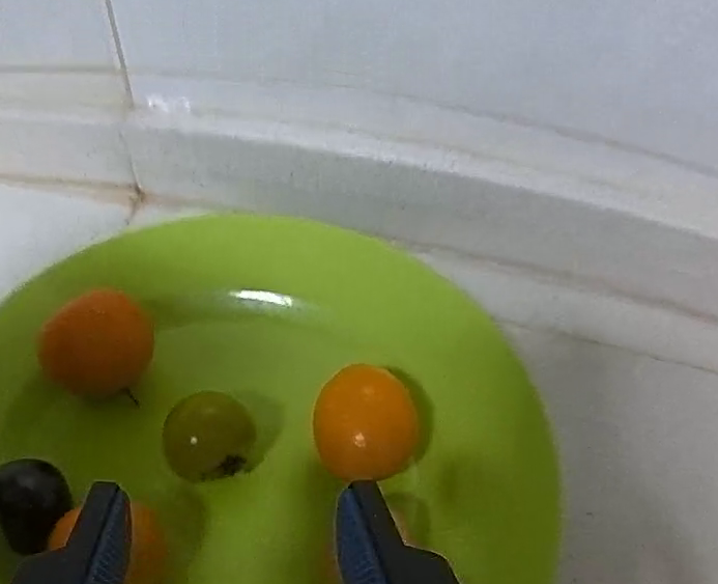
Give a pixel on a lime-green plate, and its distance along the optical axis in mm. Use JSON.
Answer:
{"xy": [486, 336], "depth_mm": 218}

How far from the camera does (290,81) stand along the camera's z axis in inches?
9.67

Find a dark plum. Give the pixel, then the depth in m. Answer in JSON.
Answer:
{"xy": [23, 496], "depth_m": 0.160}

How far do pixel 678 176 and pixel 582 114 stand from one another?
4.7 centimetres

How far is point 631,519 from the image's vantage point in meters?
0.197

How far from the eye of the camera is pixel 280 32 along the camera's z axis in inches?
9.02

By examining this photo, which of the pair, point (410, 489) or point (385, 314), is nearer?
point (410, 489)

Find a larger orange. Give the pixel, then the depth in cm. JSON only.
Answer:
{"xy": [97, 342], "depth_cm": 19.2}

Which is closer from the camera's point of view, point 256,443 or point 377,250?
point 256,443

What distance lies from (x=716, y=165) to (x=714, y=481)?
118 mm

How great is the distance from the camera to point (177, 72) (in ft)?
0.829

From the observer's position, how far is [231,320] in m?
0.235

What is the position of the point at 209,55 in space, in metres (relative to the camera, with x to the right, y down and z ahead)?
(-0.057, -0.097, 0.243)

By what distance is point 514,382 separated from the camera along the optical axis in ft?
0.678

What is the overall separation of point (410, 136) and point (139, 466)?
160 millimetres

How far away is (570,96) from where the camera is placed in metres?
0.221

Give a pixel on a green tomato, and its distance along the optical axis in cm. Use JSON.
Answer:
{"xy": [209, 436], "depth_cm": 18.8}

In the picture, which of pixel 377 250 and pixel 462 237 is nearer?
pixel 377 250

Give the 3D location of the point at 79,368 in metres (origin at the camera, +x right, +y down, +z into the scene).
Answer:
(-0.090, 0.025, 0.192)

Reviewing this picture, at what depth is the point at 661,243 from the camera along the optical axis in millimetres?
238

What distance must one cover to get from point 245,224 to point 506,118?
0.364 feet
